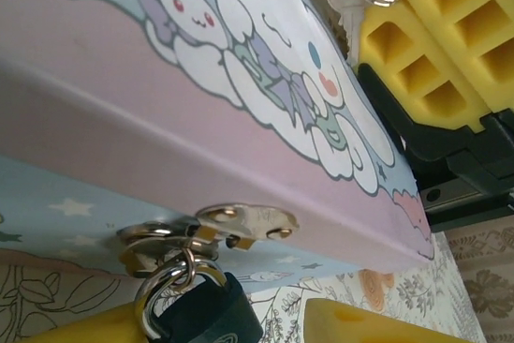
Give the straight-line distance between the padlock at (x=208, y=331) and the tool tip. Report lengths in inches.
approx. 0.7 inches

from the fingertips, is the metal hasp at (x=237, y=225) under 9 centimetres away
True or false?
true

